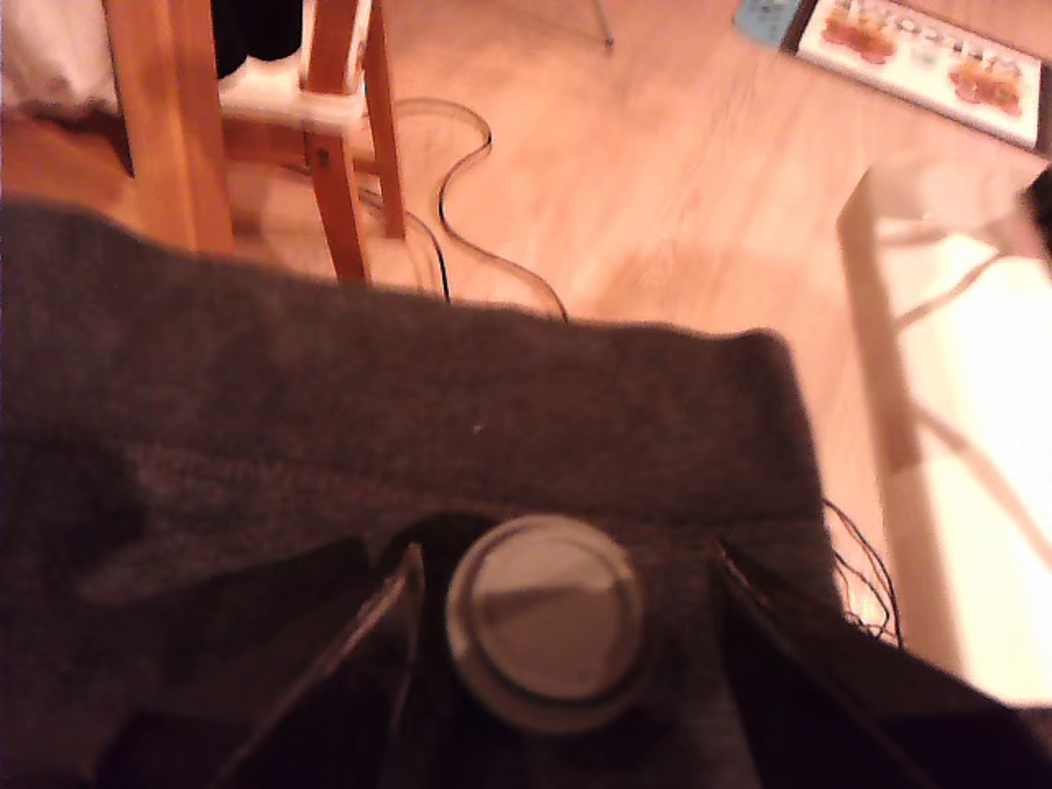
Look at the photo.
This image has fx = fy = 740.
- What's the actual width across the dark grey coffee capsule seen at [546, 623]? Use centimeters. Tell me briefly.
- Measured across, the dark grey coffee capsule seen at [546, 623] comes to 3.4 centimeters.
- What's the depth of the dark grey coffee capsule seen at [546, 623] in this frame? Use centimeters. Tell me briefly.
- The dark grey coffee capsule seen at [546, 623] sits 12.0 centimeters from the camera.
